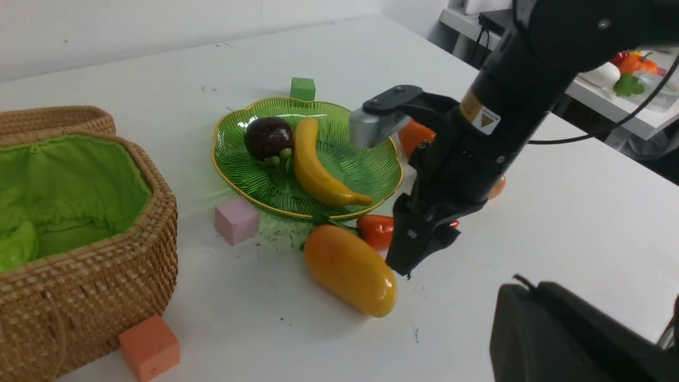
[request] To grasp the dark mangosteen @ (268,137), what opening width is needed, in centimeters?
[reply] It measures about 6.1 cm.
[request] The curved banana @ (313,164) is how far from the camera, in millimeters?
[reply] I'd say 577 mm.
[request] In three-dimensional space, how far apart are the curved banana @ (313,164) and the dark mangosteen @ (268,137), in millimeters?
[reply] Around 66 mm, point to point.
